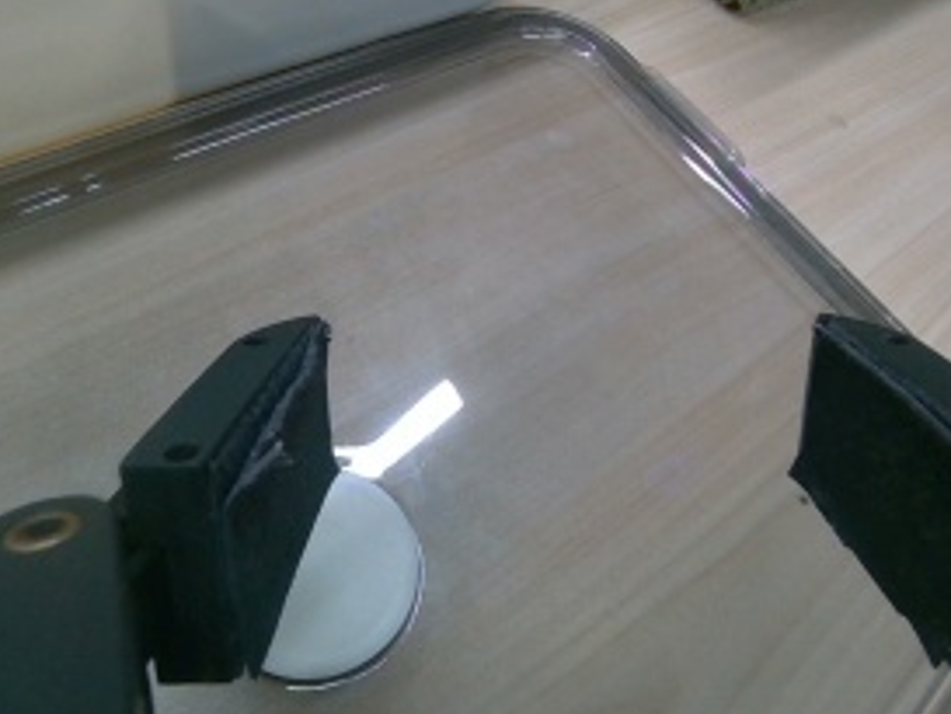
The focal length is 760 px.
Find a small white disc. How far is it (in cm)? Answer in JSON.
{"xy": [339, 586], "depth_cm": 12.8}
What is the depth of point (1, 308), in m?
0.142
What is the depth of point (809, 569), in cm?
15.7
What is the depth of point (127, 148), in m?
0.164
